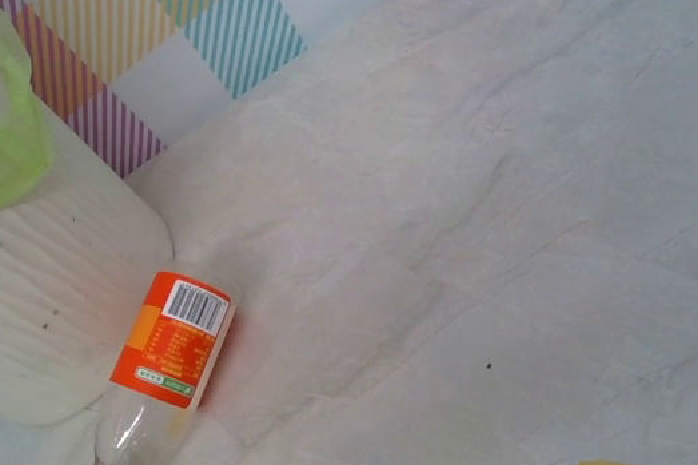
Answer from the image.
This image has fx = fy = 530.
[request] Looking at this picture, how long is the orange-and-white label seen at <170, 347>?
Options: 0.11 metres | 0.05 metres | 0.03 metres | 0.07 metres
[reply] 0.07 metres
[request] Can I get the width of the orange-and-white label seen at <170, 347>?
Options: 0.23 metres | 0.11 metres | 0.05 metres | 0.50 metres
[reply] 0.05 metres
